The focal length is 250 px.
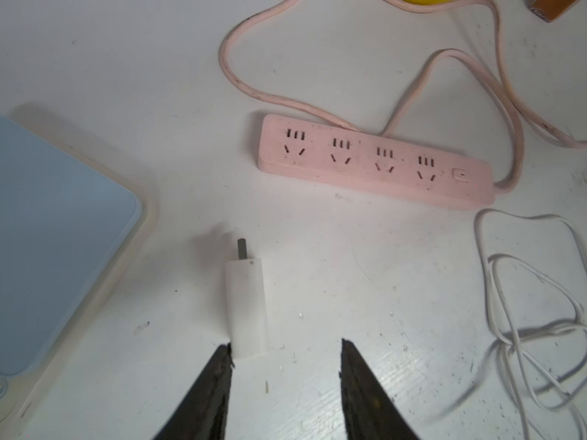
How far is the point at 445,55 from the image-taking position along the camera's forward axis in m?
0.305

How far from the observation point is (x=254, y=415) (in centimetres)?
19.3

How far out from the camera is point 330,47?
277mm

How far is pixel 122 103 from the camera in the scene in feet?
0.710

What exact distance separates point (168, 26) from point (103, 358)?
0.287 metres

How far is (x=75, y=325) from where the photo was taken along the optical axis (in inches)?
6.40

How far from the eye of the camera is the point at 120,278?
19.0 cm

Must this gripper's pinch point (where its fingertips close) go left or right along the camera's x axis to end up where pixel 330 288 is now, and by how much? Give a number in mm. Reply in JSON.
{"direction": "right", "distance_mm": 37}

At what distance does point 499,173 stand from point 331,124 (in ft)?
0.661

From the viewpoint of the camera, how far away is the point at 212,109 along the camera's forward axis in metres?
0.233

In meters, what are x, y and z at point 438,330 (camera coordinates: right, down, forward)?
(0.135, 0.096, 0.239)

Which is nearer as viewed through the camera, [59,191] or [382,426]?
[382,426]

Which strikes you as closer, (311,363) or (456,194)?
(311,363)

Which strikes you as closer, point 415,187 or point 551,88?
point 415,187

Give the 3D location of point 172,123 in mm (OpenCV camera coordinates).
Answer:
(-112, -84, 223)

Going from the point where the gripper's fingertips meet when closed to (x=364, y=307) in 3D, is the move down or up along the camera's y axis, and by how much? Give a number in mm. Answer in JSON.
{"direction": "down", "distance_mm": 25}

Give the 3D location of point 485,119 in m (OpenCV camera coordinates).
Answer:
(0.228, -0.112, 0.303)

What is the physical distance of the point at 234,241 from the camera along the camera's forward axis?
21.5 centimetres

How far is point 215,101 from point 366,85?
0.165 meters

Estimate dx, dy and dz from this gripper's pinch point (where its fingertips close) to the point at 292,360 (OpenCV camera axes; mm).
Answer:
(4, 59, 110)

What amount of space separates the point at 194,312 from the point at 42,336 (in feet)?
0.303

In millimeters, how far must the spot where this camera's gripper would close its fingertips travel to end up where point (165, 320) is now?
138

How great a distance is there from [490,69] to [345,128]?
233mm

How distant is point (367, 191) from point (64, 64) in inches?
11.94

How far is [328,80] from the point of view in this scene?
26.8cm

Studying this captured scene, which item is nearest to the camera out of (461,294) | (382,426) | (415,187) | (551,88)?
(382,426)

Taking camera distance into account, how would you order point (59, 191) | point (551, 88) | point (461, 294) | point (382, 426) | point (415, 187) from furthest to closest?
1. point (551, 88)
2. point (461, 294)
3. point (415, 187)
4. point (59, 191)
5. point (382, 426)
